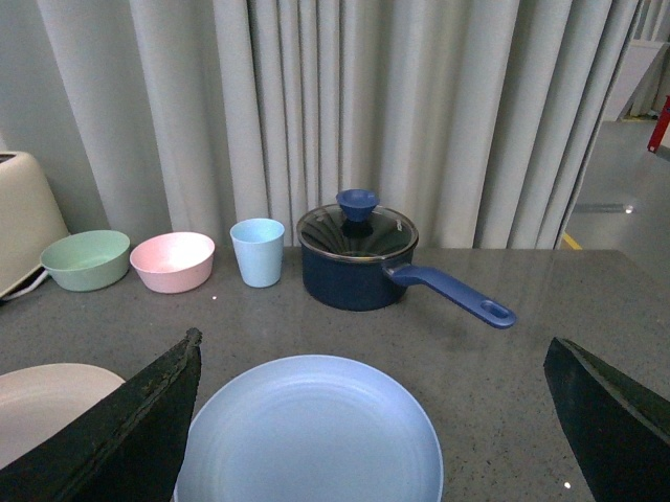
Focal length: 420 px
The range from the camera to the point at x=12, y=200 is 57.8 cm.
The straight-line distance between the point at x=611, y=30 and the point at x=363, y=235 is 42.2 cm.
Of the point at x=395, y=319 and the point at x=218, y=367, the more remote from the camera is the point at x=395, y=319.
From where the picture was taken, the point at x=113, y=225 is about 69.9 cm away.
